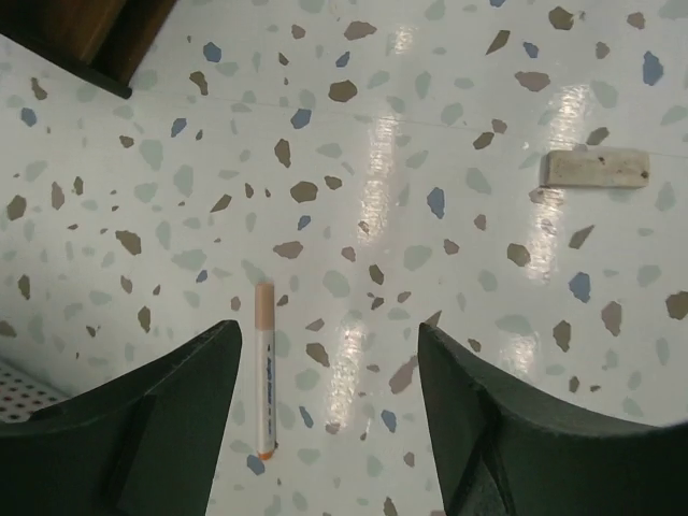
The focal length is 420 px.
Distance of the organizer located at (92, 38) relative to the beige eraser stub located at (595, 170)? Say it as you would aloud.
twelve inches
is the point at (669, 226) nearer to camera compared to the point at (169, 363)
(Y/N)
N
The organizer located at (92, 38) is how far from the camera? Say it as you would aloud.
ten inches
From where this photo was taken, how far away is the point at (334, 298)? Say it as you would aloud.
eleven inches
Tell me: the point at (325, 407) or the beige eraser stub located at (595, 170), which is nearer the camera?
the beige eraser stub located at (595, 170)
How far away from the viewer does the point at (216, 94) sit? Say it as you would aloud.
twelve inches
